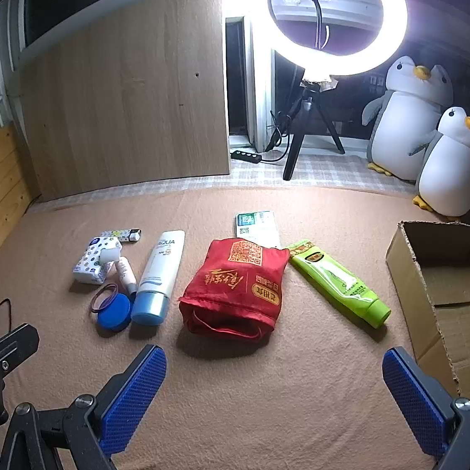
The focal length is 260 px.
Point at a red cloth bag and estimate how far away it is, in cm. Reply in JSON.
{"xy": [233, 296], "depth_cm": 25.1}
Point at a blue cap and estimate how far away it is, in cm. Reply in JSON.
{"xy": [152, 306], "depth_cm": 25.8}
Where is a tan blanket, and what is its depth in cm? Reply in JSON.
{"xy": [289, 430], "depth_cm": 20.5}
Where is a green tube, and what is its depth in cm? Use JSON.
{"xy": [335, 279], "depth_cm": 29.5}
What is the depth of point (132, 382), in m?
0.080
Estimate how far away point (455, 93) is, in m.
0.321
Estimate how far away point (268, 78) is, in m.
0.416
